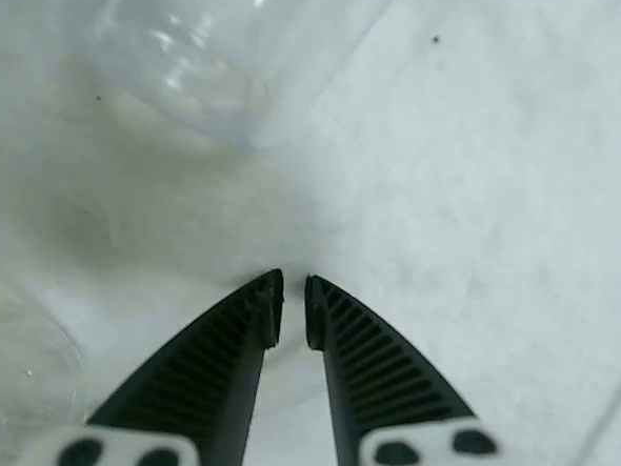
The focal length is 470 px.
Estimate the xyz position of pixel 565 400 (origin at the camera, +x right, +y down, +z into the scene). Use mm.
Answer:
(82, 54, 151)

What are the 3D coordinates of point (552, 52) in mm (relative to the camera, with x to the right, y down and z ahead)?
(58, -43, 113)

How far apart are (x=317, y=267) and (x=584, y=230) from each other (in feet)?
0.245

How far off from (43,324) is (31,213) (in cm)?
3.4

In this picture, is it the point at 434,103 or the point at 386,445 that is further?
the point at 434,103

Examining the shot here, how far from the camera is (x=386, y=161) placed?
4.91 inches

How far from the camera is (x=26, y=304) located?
14.1cm

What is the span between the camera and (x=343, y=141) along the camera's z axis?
12.3 centimetres

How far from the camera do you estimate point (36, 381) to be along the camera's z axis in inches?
5.94

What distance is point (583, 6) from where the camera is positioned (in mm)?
108

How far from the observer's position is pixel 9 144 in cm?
12.7

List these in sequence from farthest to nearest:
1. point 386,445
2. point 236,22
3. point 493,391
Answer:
point 493,391
point 236,22
point 386,445

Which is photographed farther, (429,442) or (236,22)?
(236,22)

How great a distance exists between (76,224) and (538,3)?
0.131 meters

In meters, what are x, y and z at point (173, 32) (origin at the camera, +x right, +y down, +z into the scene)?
(-0.032, -0.046, 0.111)

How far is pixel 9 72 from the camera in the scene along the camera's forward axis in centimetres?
11.9

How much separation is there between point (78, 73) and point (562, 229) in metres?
0.132

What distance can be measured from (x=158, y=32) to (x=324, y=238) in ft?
0.216

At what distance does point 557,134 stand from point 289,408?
0.116 m

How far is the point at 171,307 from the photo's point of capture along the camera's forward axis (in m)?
0.145

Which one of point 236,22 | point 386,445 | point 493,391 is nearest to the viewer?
point 386,445

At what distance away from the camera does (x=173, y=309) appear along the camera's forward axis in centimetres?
14.5

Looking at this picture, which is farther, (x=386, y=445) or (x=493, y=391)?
(x=493, y=391)
